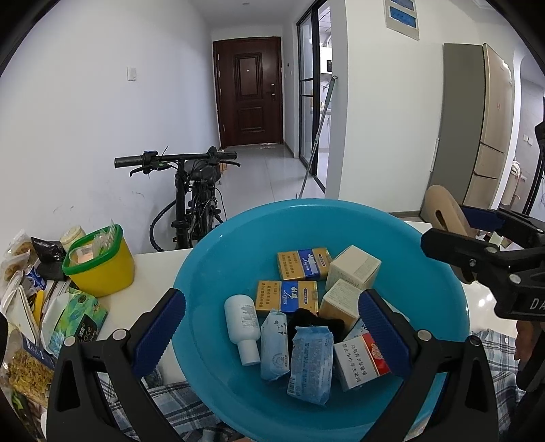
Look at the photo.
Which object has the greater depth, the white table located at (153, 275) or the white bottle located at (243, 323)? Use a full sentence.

Seen from the camera, of the white table located at (153, 275) and the white bottle located at (243, 323) the further one is the white table.

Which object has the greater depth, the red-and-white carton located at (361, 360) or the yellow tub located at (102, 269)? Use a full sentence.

Seen from the camera, of the red-and-white carton located at (361, 360) and the yellow tub located at (102, 269) the further one is the yellow tub.

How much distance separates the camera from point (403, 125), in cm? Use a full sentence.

The camera is separated from point (403, 125) by 121.1 cm.

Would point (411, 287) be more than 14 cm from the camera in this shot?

yes

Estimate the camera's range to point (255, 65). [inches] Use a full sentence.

In this image, the depth of point (255, 65) is roughly 112.3 in.

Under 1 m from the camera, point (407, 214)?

no

